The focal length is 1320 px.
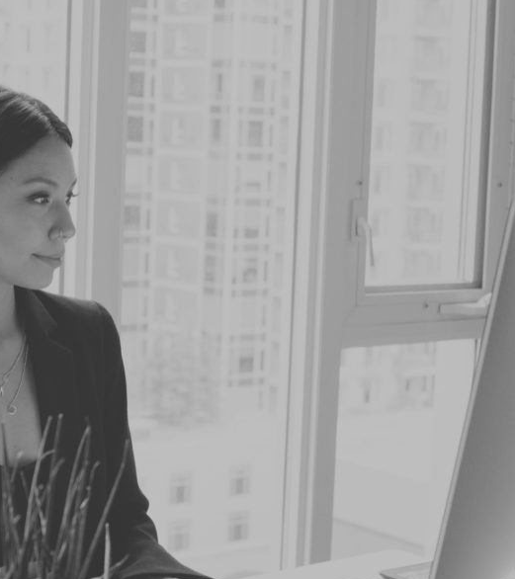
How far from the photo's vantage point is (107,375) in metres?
2.22

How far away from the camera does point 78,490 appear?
108cm

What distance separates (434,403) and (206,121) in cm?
112

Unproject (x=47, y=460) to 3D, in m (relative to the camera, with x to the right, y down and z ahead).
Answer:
(-0.33, 0.27, 2.04)

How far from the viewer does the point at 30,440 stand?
2051mm

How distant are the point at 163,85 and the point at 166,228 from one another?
311 millimetres

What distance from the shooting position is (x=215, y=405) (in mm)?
3029

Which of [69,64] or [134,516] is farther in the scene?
[69,64]

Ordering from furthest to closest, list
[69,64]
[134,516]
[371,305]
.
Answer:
[371,305] > [69,64] > [134,516]

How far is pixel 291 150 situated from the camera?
3.14m

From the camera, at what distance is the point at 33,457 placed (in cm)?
203

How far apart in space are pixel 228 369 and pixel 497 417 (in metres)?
1.81

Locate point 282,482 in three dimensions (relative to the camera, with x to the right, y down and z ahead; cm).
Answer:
(6, 47, 320)

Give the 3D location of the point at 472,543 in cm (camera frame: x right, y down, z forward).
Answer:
(21, 25, 128)

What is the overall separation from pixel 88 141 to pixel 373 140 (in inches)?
33.2

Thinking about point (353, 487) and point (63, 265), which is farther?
point (353, 487)

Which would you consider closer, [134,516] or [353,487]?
[134,516]

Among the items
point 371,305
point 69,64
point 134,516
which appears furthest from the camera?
point 371,305

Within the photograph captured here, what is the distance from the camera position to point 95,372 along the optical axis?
2.19 meters

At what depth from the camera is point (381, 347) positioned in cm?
339

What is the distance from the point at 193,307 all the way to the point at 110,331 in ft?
2.32

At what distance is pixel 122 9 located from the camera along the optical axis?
8.92 feet

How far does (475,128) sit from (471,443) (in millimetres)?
2392
